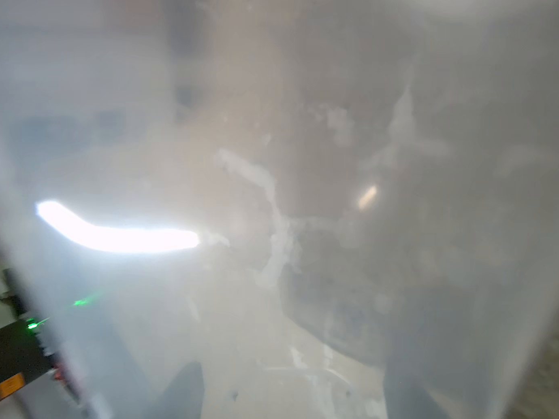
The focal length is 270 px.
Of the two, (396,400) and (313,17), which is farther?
(396,400)

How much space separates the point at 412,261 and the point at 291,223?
45 mm

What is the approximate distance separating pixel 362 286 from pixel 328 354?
3.8 cm

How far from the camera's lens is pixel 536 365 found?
2.93 inches

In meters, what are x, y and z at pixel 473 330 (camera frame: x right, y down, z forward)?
(0.060, 0.035, 0.081)

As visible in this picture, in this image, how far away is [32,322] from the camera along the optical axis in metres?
0.32

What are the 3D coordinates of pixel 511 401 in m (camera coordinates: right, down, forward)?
(0.073, 0.056, 0.080)

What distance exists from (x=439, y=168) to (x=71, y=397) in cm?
42.6

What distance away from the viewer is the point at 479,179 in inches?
2.76

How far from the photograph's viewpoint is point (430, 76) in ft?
0.23

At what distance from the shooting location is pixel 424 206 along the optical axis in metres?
0.08

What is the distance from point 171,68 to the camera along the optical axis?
11.6 cm

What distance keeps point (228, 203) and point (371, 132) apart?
66 millimetres

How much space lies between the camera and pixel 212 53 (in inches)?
4.09

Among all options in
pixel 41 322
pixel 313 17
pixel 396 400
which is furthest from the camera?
pixel 41 322

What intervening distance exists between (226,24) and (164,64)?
36mm

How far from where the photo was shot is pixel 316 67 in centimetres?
8.5

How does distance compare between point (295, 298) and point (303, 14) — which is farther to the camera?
point (295, 298)

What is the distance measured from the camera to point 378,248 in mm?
90

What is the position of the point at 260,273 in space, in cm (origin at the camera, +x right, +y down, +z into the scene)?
(-0.8, 2.7, 12.4)

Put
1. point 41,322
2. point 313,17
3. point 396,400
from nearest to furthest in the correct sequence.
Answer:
point 313,17
point 396,400
point 41,322

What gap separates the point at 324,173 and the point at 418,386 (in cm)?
8.0

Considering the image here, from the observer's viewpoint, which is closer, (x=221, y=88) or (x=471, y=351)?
(x=471, y=351)
